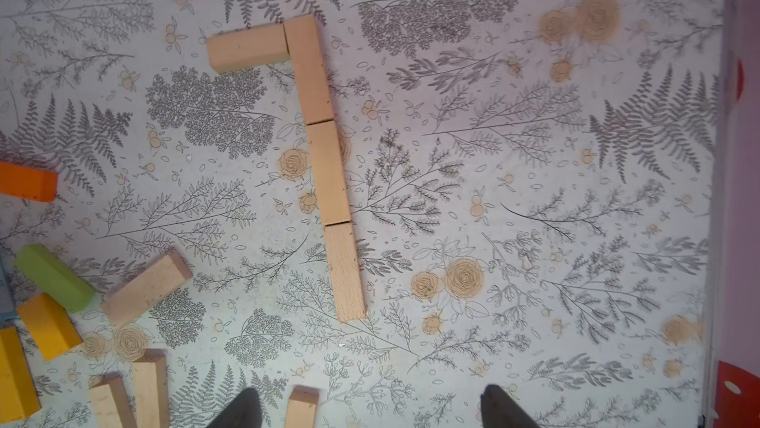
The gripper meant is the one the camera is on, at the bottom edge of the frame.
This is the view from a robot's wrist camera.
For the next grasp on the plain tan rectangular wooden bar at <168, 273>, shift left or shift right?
For the plain tan rectangular wooden bar at <168, 273>, it's left.
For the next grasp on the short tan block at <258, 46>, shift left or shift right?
For the short tan block at <258, 46>, it's left.
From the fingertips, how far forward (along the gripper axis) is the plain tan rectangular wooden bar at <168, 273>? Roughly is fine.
About 18 cm along the axis.
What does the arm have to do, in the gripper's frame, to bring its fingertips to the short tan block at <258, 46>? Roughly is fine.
The hand-frame displacement from the fingertips to the short tan block at <258, 46> is 11 cm left, 12 cm up and 25 cm forward.
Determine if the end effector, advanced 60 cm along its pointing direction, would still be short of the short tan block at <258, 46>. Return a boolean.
false
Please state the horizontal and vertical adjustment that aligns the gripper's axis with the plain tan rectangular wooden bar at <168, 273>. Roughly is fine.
The alignment correction needed for the plain tan rectangular wooden bar at <168, 273> in gripper coordinates is 21 cm left and 6 cm down.
